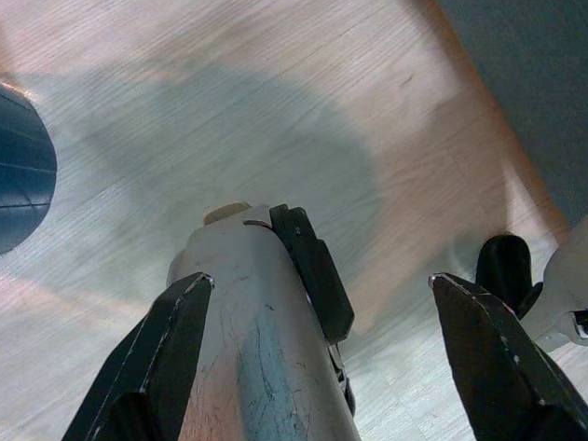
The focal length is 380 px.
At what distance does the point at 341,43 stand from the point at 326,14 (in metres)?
0.04

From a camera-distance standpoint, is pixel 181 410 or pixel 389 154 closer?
pixel 181 410

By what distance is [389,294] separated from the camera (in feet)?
1.77

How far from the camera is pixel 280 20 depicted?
1.643ft

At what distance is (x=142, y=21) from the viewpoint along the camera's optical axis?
0.49 meters

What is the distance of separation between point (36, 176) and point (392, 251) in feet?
1.55

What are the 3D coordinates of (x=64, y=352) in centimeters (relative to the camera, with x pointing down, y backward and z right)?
(17.7, -50.7, -30.7)

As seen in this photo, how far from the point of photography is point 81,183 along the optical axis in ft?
1.65

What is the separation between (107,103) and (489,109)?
0.52m

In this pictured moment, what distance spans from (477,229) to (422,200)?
9.5 cm

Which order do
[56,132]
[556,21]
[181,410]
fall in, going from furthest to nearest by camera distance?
[56,132] > [556,21] > [181,410]

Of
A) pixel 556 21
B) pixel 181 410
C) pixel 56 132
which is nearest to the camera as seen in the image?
pixel 181 410

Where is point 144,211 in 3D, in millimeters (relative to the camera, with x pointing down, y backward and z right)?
(-13, -511, -201)

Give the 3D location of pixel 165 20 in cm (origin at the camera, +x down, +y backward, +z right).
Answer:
(-25.9, -49.1, -16.7)

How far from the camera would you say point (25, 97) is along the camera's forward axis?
0.49 m

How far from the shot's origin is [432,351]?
1.807ft

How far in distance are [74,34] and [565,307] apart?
648 mm

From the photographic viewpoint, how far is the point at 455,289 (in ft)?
0.33

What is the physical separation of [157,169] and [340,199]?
0.828 feet

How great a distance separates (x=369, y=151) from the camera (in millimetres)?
527

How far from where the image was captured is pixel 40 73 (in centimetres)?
48.8

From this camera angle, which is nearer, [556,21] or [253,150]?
[556,21]
